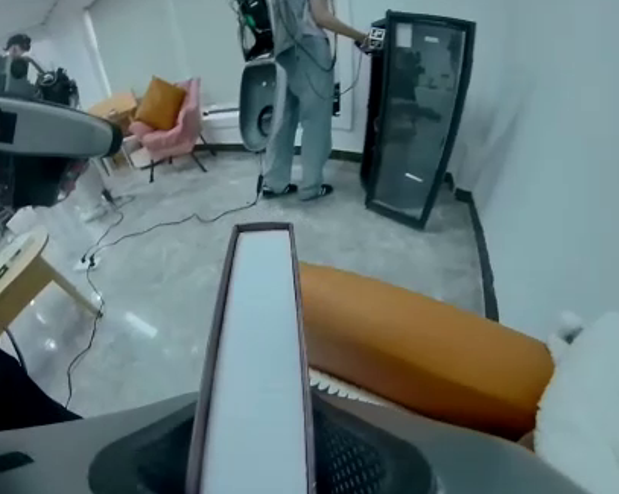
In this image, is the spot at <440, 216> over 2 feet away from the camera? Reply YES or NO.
YES

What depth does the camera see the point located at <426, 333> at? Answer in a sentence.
In camera coordinates, the point located at <426, 333> has a depth of 0.8 feet.

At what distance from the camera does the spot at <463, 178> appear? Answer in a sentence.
The spot at <463, 178> has a depth from the camera of 5.2 feet.

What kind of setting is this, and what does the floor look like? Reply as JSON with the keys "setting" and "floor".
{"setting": "indoor room", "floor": "shiny gray"}

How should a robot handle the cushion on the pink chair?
Grip it gently by an edge or corner and lift it clear of the chair.

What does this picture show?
A gripper camera's view of a room where a person stands beside a tall black cabinet with a glass-like door, with a pink chair holding an orange cushion in the background and a long, white-faced object with a dark rim in the foreground.

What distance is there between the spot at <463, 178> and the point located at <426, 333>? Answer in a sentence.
Measured point to point, the spot at <463, 178> and the point located at <426, 333> are 5.8 feet apart.

